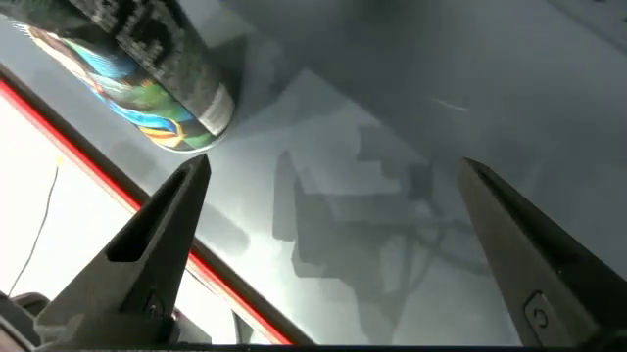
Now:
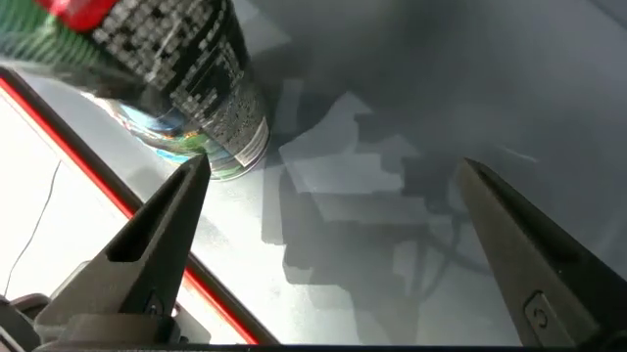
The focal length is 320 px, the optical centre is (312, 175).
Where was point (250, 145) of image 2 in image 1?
[213, 110]
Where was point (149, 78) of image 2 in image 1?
[95, 20]
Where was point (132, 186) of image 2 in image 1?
[113, 159]
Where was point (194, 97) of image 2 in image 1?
[139, 44]
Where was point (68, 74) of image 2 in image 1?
[29, 12]
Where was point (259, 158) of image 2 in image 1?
[228, 128]
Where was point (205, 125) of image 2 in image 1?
[157, 75]
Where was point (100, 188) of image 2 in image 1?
[84, 163]
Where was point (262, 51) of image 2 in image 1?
[223, 35]
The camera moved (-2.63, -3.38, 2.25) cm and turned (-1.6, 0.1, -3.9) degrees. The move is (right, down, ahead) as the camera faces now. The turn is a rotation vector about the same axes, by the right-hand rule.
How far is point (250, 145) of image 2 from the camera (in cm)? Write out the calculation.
Match in image 1: (213, 110)
Lens distortion: small
With the camera's turn undone = (213, 110) rotated by (1.6, -0.1, 3.9) degrees = (217, 94)
Parallax in y = 94 − 145 = -51 px
Pixels from centre = 94 − 175 = -81 px
Depth = (focal length × move down − pixels from centre × move ahead) / parallax = (320 × (-3.38) − (-81) × 2.25) / (-51) = (-1081.6 − (-182.25)) / (-51) = -899.35 / (-51) = 17.6 cm
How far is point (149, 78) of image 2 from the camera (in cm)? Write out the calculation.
Match in image 1: (95, 20)
Lens distortion: small
With the camera's turn undone = (95, 20) rotated by (1.6, -0.1, 3.9) degrees = (103, -6)
Parallax in y = -6 − 78 = -84 px
Pixels from centre = -6 − 175 = -181 px
Depth = (focal length × move down − pixels from centre × move ahead) / parallax = (320 × (-3.38) − (-181) × 2.25) / (-84) = (-1081.6 − (-407.25)) / (-84) = -674.35 / (-84) = 8.0 cm
